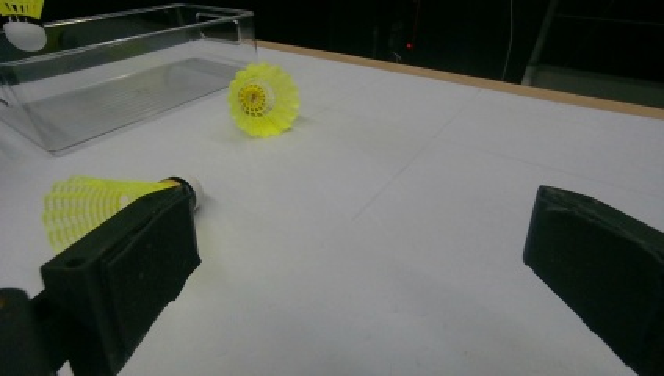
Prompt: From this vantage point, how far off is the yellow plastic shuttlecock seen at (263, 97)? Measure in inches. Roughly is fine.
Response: Approx. 12 in.

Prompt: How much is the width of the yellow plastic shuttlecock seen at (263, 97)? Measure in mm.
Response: Approx. 60 mm.

